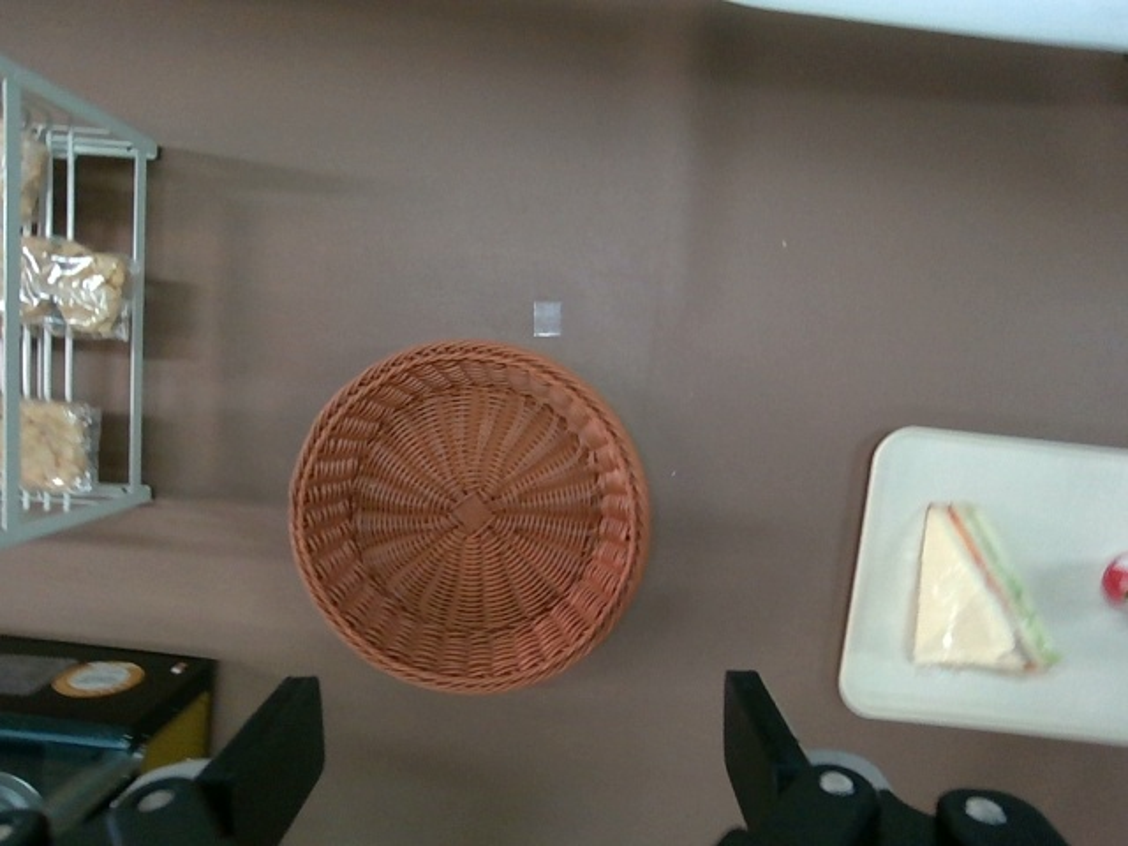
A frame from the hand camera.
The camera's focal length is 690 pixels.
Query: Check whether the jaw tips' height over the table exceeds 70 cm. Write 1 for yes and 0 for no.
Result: 0
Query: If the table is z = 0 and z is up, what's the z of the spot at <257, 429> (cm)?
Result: About 0.0 cm
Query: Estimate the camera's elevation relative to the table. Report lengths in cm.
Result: About 60.8 cm
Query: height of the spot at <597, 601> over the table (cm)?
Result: About 4.6 cm
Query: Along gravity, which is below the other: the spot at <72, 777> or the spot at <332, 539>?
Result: The spot at <332, 539>
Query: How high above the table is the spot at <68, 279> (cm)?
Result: About 10.2 cm
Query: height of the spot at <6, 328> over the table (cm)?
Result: About 16.9 cm
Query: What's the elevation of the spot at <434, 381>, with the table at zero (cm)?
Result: About 2.8 cm
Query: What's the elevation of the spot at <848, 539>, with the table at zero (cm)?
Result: About 0.0 cm
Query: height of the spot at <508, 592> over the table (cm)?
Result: About 1.6 cm
